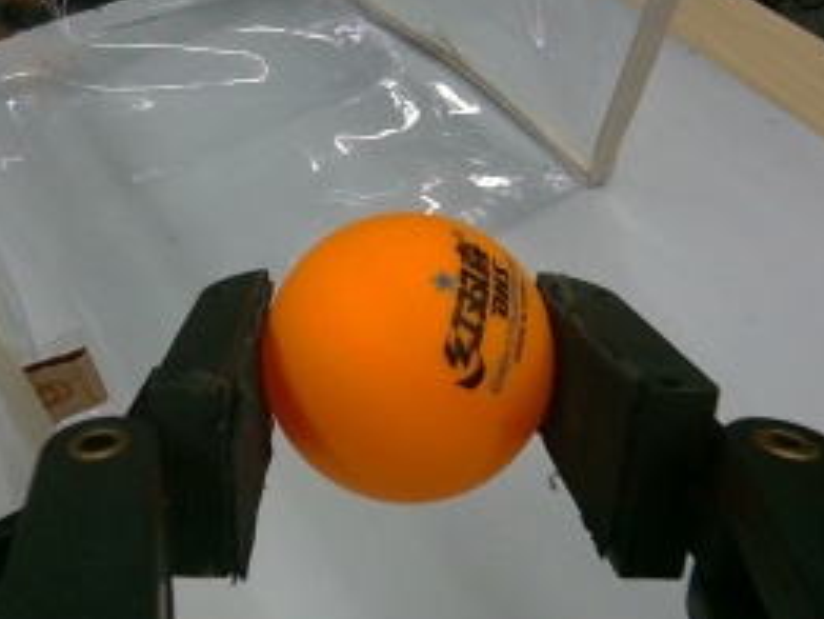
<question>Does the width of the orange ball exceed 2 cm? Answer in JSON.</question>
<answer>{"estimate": true}</answer>
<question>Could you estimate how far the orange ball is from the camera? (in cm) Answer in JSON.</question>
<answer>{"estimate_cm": 7}</answer>
